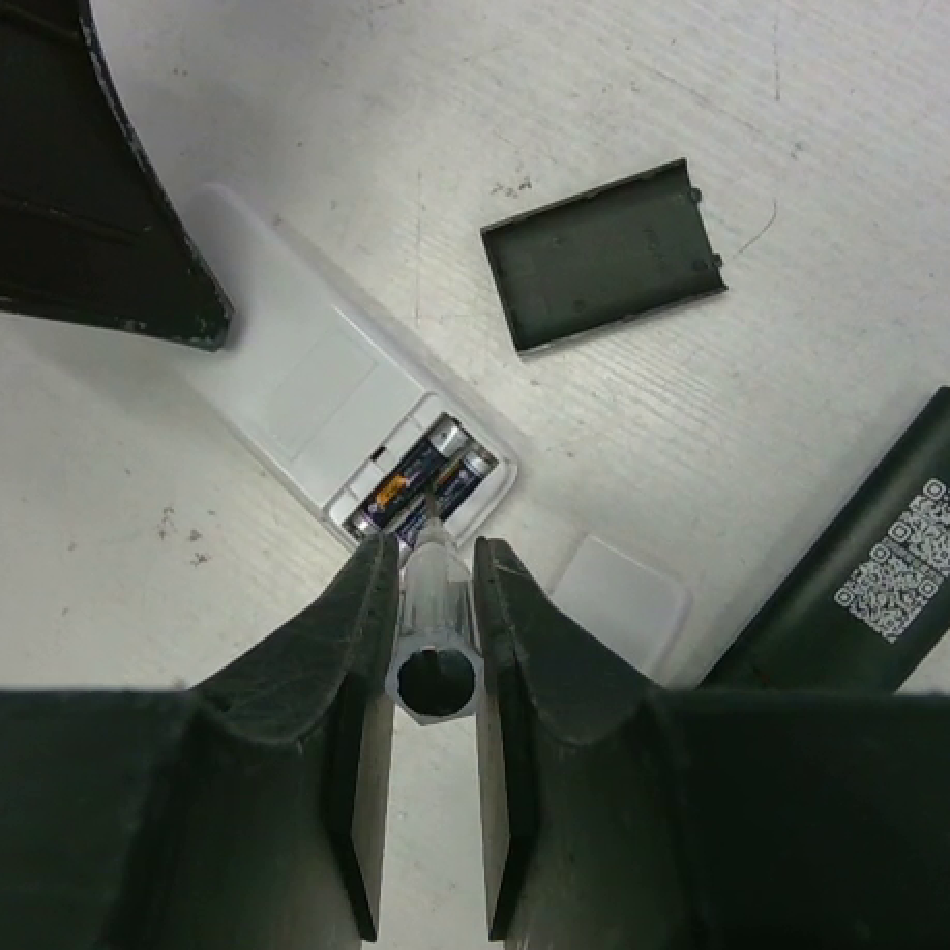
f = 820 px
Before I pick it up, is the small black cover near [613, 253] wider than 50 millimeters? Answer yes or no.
No
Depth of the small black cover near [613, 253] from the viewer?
23.3 centimeters
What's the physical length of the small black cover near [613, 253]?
6.1 centimeters
